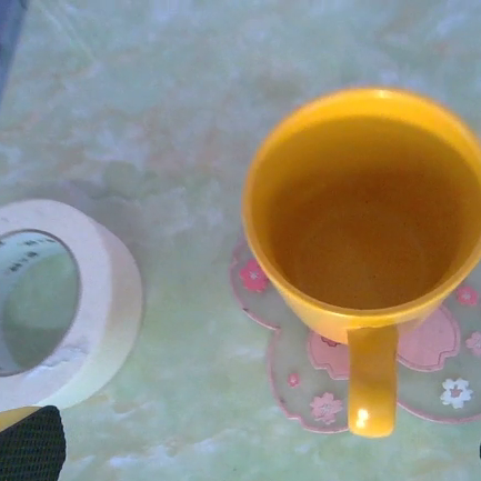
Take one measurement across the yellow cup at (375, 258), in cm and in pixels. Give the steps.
Real span: about 7.2 cm
Opposite edges: (246, 193), (448, 295)
Span in pixels = sqrt((448 - 246)^2 + (295 - 193)^2) = 226 px
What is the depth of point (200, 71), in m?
0.30
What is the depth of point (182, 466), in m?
0.23
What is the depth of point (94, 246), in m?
0.23
